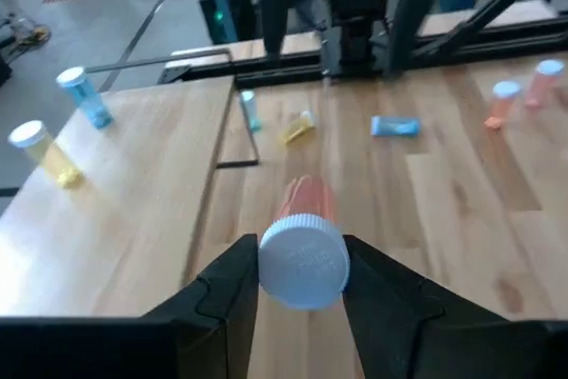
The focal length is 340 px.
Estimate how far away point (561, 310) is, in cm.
30.9
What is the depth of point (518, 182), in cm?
40.2
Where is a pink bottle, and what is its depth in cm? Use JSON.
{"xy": [550, 67], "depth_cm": 43.3}
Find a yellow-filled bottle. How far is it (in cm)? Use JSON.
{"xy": [32, 138], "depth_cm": 27.9}
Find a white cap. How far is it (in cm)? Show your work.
Position in the image: (303, 253)
Endpoints: (304, 214), (304, 308)
Apparent size = 308 − 214 = 94 px
Real size ≈ 2.7 cm
Depth = focal length × real size / apparent size = 340 × 2.7 / 94 = 9.8 cm
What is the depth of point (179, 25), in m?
2.92
